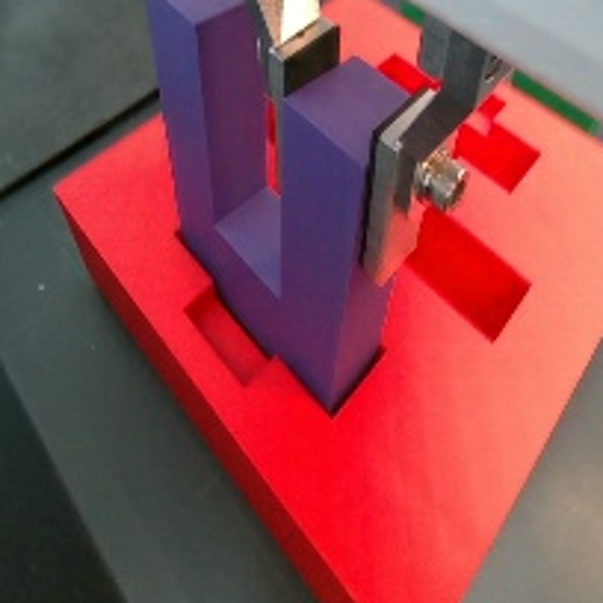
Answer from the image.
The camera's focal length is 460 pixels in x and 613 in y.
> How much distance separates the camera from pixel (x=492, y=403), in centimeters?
17.9 cm.
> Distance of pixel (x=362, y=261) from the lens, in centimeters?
13.9 cm.
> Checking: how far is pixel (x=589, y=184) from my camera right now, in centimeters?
23.7 cm.
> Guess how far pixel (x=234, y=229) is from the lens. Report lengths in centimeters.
19.6 cm.
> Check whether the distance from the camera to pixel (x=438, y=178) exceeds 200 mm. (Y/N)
N.
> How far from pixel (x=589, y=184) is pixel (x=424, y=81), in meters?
0.105 m.
